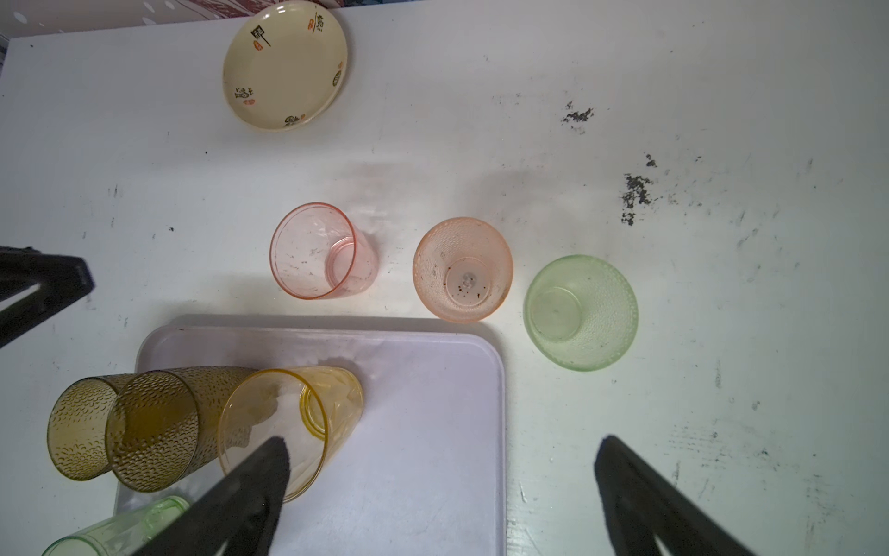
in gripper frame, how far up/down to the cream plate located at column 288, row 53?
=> Up: 14.3 centimetres.
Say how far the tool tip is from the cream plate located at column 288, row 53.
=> 44.2 centimetres.
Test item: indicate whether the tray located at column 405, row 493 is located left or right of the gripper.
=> Left.
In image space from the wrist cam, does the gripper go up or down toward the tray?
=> Down.
